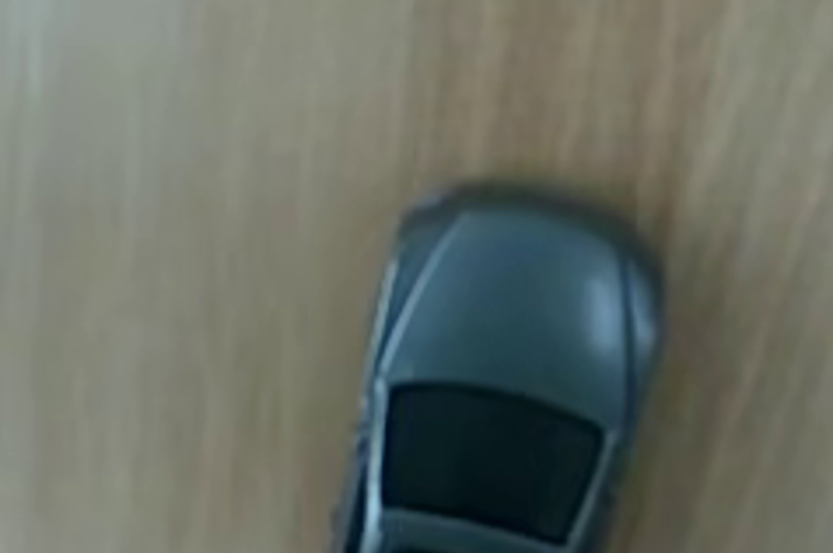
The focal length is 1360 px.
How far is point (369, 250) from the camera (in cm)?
13.9
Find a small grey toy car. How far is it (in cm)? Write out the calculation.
Position in the image: (474, 509)
Opposite edges: (347, 484), (600, 540)
Apparent size = sqrt((600 - 347)^2 + (540 - 484)^2) = 259 px
True size: about 2.4 cm
Distance from the camera = focal length * true size / apparent size = 1360 * 2.4 / 259 = 12.6 cm
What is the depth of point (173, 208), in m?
0.141
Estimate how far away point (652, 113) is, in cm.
13.0
